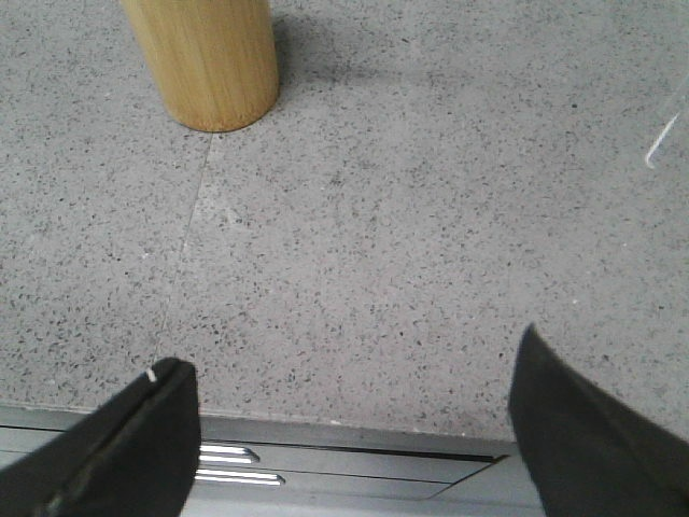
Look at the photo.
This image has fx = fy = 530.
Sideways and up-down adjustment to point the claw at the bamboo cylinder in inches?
left: 3.0, up: 2.7
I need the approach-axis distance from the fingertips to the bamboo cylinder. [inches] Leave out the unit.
8.3
